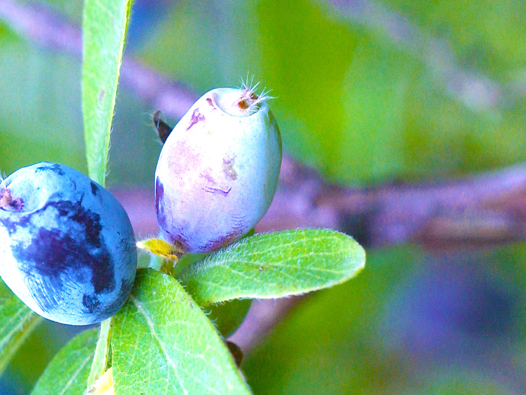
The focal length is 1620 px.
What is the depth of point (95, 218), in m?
0.118
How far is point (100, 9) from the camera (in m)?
0.130
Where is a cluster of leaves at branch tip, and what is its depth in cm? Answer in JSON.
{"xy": [125, 275], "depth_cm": 12.0}
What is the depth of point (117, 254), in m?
0.118
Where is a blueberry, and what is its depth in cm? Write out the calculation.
Position in the image: (217, 170)
Opposite edges: (186, 251), (251, 89)
Size in pixels = √((251 − 186)² + (251 − 89)²) = 175 px
Actual size ≈ 1.3 cm
Depth = focal length × actual size / size in pixels = 1620 × 1.3 / 175 = 12.0 cm
